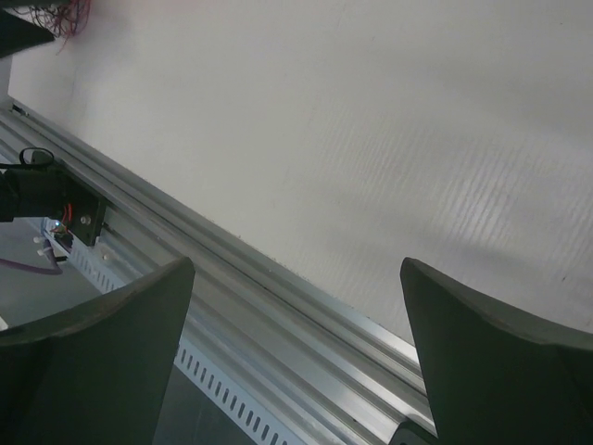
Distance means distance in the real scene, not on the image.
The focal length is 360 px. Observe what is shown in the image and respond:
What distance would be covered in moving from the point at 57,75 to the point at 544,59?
58.7 cm

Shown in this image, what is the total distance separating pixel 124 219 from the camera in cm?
44.3

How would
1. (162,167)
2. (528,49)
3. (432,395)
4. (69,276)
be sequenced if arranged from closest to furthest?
(432,395) → (528,49) → (162,167) → (69,276)

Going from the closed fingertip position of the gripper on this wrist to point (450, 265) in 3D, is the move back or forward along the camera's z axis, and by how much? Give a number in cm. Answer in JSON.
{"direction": "forward", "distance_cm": 10.0}

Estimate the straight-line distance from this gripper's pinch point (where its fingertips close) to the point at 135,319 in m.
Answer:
0.07

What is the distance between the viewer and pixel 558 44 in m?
0.22

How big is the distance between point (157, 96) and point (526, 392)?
427 millimetres

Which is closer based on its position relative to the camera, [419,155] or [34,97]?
[419,155]

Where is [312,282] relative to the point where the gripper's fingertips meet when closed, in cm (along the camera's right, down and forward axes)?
(1.2, 3.3, 15.5)

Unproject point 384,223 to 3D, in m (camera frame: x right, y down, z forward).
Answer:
(0.064, 0.002, 0.272)

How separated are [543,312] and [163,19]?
1.457ft

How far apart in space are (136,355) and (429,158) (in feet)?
0.73

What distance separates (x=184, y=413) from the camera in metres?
0.40

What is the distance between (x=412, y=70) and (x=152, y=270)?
0.34m

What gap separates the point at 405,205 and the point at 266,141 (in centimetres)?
13.7

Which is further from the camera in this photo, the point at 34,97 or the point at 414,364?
the point at 34,97

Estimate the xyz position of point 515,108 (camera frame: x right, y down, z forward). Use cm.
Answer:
(13.6, -7.1, 22.8)

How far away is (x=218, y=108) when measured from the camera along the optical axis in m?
0.36

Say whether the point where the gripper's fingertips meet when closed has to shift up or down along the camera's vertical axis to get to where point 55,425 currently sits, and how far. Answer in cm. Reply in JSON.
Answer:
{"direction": "down", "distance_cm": 2.3}

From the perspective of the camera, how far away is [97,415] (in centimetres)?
8.1

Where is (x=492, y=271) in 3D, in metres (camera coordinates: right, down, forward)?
(0.127, 0.033, 0.237)

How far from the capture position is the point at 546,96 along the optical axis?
221 mm

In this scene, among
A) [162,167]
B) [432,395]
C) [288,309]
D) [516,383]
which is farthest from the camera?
[162,167]

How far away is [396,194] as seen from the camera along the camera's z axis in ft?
0.88

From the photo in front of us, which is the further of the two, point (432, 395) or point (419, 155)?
point (419, 155)

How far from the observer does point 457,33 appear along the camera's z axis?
245 millimetres

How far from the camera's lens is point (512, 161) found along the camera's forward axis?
0.23m
